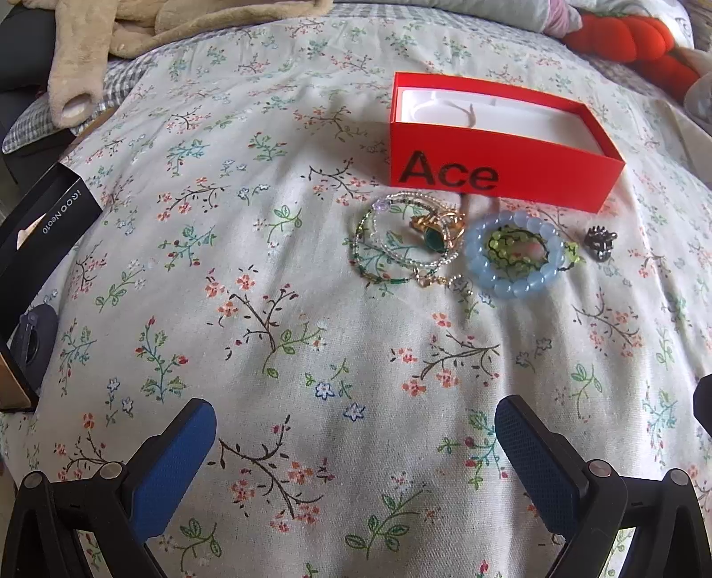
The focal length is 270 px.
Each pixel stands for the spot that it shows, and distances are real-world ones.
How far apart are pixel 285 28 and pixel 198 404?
0.547m

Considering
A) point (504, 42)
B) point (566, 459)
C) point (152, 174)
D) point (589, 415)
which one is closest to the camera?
point (566, 459)

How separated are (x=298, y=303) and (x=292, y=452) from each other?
0.083 metres

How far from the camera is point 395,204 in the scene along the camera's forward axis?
223mm

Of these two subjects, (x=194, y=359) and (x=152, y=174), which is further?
(x=152, y=174)

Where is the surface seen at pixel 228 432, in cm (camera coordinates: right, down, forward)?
(-6.3, 6.5, 14.2)

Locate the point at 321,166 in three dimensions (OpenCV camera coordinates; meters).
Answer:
(-0.028, -0.104, 0.241)

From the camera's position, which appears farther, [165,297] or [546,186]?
[546,186]

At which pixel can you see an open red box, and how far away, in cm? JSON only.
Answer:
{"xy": [498, 176], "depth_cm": 20.9}

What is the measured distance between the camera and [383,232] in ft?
0.689

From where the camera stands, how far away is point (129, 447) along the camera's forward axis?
0.429 ft

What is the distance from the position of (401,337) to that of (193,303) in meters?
0.123

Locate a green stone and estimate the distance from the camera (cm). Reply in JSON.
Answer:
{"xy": [434, 231], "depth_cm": 20.3}

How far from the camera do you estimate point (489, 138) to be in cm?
18.3

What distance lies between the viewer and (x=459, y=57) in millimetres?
368

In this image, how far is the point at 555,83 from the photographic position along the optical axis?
13.89 inches

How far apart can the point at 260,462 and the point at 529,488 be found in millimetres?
115

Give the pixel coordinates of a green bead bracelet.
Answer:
(511, 247)

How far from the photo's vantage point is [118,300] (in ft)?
0.590

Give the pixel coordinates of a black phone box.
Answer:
(40, 240)

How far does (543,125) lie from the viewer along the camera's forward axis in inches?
8.50
